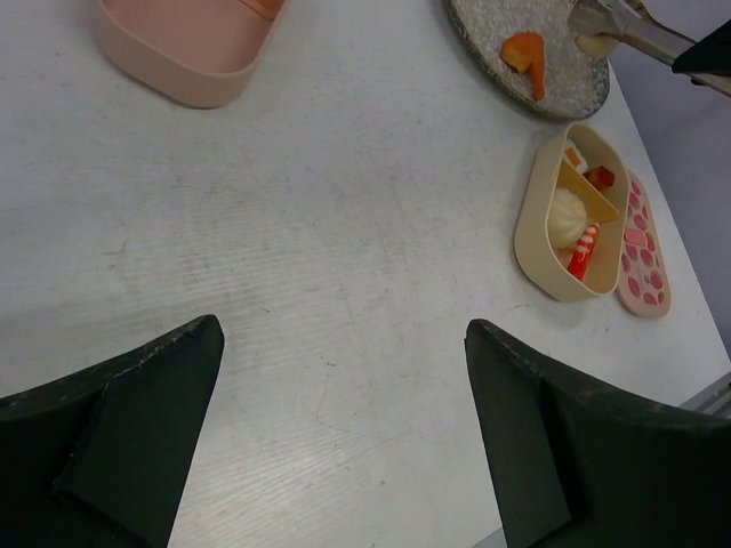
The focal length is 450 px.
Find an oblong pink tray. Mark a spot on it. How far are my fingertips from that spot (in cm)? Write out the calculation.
Where the fingertips would meet: pixel (340, 328), depth: about 14.9 cm
Oblong pink tray: pixel (194, 50), depth: about 31.5 cm
Ahead = object depth - fingertip depth = 31.5 - 14.9 = 16.6 cm
Right of the fingertips: about -10.9 cm
Down from the fingertips: about -17.8 cm
Straight-line distance = sqrt(ahead^2 + right^2 + down^2) = sqrt(16.6^2 + (-10.9)^2 + (-17.8)^2) = 26.7 cm
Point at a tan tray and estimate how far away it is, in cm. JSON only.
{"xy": [539, 262], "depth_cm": 39.7}
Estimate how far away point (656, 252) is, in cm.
53.2
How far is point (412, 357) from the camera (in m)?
0.340
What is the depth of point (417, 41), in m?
0.436
